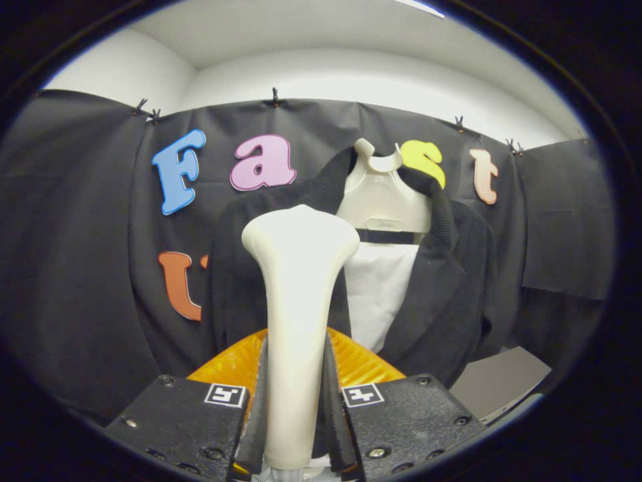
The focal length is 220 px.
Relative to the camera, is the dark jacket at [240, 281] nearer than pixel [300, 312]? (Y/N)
N
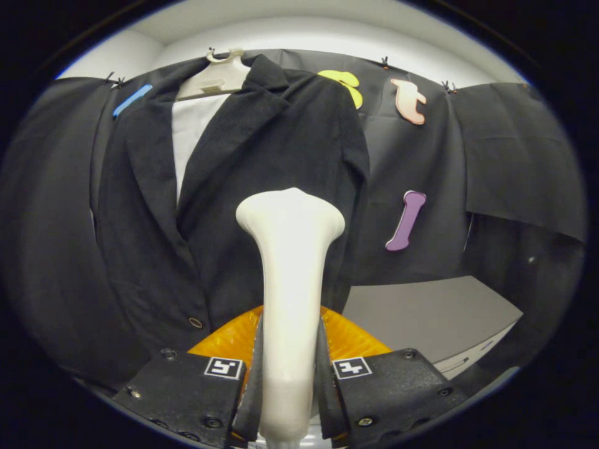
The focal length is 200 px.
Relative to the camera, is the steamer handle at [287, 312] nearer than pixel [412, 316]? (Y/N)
Y
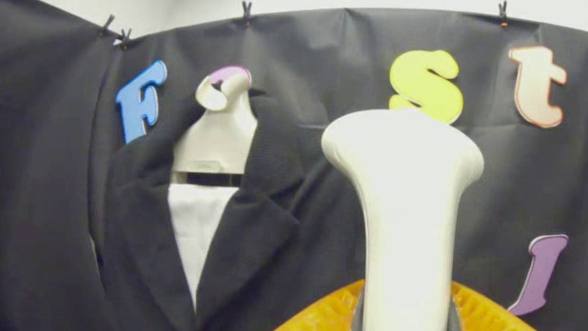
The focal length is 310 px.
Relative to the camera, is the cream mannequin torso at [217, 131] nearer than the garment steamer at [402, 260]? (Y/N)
N
